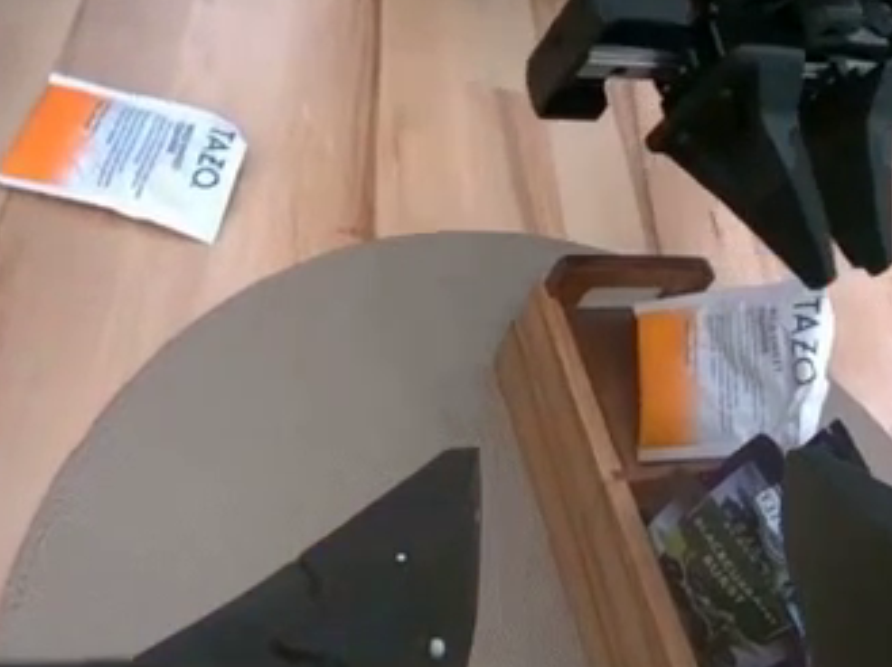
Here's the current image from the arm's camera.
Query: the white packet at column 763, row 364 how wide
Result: 6.6 centimetres
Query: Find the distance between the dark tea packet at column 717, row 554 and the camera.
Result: 27.3 centimetres
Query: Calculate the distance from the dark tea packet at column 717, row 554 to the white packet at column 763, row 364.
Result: 7.2 centimetres
